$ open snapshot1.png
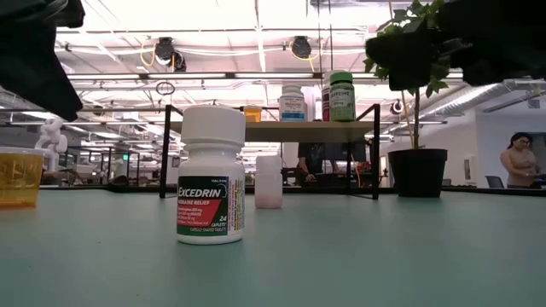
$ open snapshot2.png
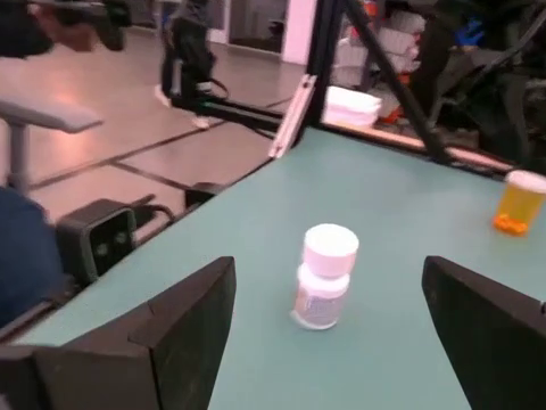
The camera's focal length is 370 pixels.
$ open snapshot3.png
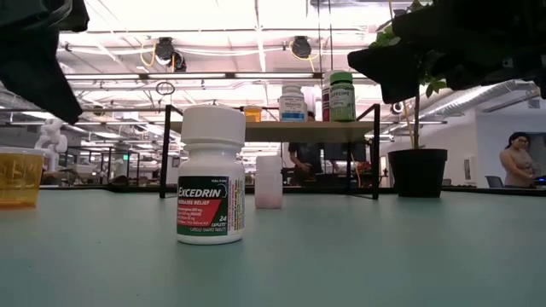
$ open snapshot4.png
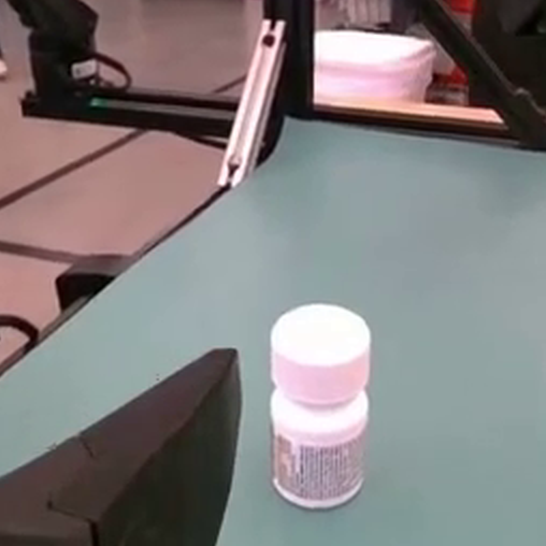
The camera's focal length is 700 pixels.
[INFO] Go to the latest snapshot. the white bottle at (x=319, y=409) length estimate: 2.9 in
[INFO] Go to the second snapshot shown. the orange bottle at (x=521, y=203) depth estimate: 16.1 in
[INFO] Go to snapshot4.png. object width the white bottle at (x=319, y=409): 1.3 in
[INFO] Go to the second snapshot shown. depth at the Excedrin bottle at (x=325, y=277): 9.3 in
